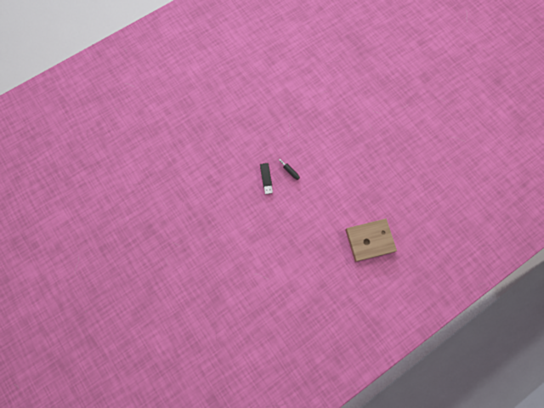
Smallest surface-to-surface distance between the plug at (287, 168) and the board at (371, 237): 10.9 cm
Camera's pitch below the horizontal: 74 degrees
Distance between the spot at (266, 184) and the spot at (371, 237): 18.3 cm
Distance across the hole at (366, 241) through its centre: 1.1 cm
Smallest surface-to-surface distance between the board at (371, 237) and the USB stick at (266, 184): 12.8 cm
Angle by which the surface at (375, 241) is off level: 0 degrees
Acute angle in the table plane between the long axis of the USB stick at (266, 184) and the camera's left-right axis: 81 degrees
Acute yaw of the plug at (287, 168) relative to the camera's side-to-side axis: 47 degrees
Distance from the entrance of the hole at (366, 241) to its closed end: 0.9 cm
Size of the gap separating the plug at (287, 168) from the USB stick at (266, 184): 1.7 cm
